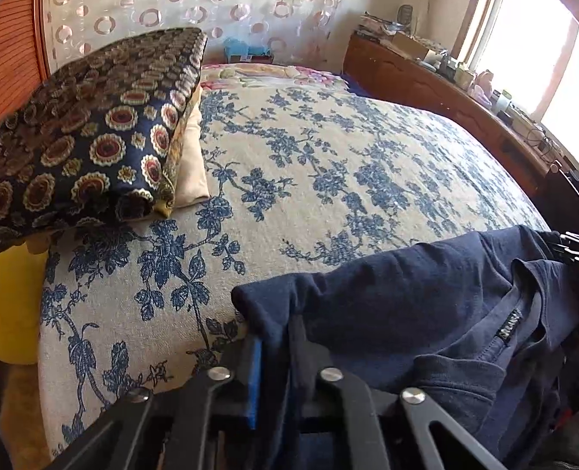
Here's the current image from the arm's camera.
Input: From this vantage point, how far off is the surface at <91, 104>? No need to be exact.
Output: 10 cm
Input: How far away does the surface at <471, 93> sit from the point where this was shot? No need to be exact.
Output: 114 cm
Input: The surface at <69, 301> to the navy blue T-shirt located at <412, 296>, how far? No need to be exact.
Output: 20 cm
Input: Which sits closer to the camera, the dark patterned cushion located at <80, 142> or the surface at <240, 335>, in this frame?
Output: the dark patterned cushion located at <80, 142>
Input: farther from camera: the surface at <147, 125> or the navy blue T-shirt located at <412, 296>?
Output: the navy blue T-shirt located at <412, 296>
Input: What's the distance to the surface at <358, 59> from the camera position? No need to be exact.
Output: 178 cm
